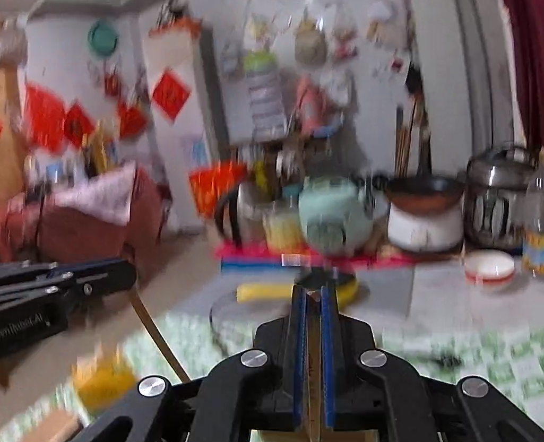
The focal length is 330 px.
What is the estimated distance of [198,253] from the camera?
2417 millimetres

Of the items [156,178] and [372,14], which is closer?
[372,14]

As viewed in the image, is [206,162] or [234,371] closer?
[234,371]

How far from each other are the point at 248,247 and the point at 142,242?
1223mm

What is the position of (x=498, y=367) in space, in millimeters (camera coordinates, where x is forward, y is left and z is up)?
(373, -337, -232)

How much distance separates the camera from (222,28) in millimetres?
2383

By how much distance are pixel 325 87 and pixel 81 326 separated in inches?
89.47

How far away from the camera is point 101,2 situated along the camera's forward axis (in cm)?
204.3

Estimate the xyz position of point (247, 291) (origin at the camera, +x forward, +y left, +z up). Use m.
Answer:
(0.768, 0.060, -0.167)

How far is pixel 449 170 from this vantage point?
2.013m

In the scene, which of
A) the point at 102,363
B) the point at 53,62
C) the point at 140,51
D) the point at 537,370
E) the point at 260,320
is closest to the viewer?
the point at 537,370

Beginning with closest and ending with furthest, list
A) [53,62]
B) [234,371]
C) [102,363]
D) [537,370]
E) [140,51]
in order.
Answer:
[234,371], [537,370], [102,363], [53,62], [140,51]

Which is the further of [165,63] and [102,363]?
[165,63]

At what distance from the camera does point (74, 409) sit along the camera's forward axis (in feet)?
1.418

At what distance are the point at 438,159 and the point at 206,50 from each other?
201.6cm

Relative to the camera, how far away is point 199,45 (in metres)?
2.268

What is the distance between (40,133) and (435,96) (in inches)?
112.88

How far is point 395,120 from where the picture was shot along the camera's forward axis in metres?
2.194

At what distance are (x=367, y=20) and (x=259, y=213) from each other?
71.06 inches

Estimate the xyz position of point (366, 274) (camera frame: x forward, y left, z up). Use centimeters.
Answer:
(83.3, -24.8, -14.2)

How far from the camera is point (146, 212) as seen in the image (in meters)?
2.038

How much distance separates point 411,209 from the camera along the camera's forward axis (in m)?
0.794

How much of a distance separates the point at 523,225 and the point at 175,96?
2.454 m
